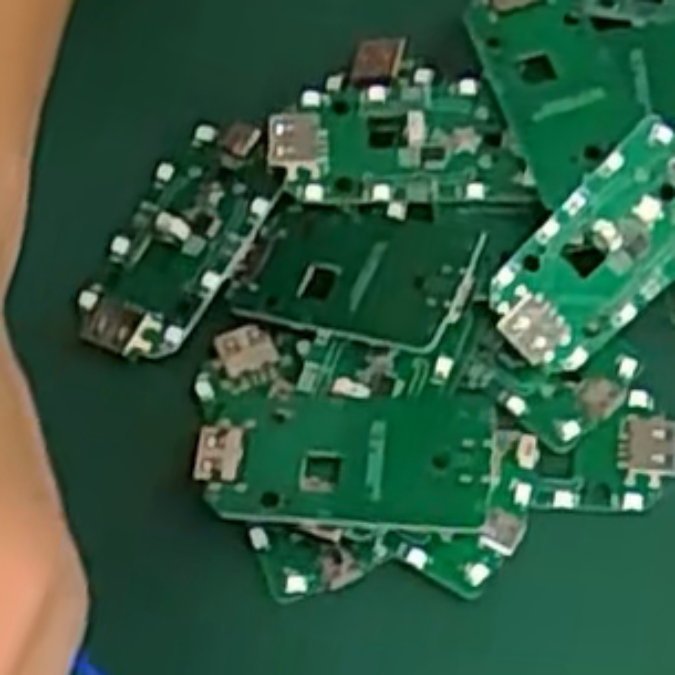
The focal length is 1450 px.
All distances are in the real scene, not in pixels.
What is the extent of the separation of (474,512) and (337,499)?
0.095 feet

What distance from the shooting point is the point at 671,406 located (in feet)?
1.084

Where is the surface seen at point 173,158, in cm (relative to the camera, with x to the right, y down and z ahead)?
(-3.9, -4.3, 36.3)

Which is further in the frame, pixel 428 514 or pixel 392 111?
pixel 392 111

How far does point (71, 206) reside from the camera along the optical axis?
36.1 cm

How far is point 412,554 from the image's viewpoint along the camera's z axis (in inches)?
12.45

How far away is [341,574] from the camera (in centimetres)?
32.1

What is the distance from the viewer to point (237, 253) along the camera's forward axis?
348 millimetres

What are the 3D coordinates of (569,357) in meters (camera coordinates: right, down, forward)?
(0.053, 0.004, 0.329)

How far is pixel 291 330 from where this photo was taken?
0.334 m

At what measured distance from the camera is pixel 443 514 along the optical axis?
0.985 feet

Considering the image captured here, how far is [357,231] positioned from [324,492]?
0.065 m

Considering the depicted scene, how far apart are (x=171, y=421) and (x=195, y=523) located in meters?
0.025

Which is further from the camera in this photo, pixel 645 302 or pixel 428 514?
pixel 645 302

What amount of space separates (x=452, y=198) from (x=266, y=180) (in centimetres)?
4.4

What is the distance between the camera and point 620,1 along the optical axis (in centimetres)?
36.1

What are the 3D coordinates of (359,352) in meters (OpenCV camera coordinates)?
(0.005, 0.003, 0.322)

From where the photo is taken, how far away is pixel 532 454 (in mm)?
325

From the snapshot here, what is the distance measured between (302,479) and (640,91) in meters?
0.126

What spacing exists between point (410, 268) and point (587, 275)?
4.2 centimetres
